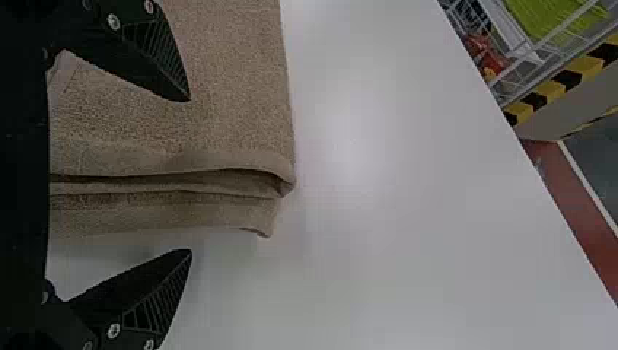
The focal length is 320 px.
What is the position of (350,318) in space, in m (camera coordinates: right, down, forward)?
(0.026, 0.101, 0.220)

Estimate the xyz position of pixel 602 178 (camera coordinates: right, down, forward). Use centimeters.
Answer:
(243.7, 4.3, 264.8)

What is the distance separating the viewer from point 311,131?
290 mm

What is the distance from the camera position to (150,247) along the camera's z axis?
0.191 meters

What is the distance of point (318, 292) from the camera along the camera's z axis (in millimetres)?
220

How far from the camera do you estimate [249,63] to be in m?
0.265

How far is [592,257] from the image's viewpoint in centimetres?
206.5

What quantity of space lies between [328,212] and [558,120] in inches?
101.08

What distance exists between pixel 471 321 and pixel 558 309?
12.8 centimetres

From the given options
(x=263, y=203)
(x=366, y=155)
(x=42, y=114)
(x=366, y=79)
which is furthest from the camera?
(x=366, y=79)

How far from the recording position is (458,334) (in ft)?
0.826

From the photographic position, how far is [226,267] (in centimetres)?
20.2

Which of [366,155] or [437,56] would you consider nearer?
[366,155]

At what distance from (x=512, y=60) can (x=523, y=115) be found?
0.565 meters

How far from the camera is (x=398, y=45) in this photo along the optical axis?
1.453ft

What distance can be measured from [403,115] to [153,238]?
0.938 feet

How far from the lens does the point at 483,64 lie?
1545mm

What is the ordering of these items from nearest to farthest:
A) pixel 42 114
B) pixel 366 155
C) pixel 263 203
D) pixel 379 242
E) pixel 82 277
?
1. pixel 42 114
2. pixel 82 277
3. pixel 263 203
4. pixel 379 242
5. pixel 366 155

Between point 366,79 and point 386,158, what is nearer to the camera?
point 386,158

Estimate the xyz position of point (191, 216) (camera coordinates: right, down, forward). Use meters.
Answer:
(-0.080, 0.028, 0.207)

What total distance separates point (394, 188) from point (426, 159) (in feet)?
0.230

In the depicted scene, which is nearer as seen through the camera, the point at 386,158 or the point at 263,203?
the point at 263,203

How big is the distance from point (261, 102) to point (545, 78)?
2.131 m
